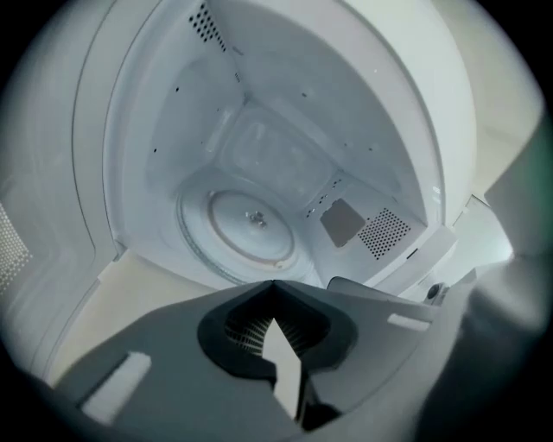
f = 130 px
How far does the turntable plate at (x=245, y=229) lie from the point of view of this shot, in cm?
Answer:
It's roughly 21cm from the lens.
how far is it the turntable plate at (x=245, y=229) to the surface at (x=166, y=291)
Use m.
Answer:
0.14m or so.
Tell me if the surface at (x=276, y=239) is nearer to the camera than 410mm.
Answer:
Yep.
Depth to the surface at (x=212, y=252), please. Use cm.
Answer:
Roughly 14cm from the viewpoint.
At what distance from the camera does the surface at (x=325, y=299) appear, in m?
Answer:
0.07m or so.
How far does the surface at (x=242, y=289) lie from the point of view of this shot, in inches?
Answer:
The surface at (x=242, y=289) sits about 4in away.
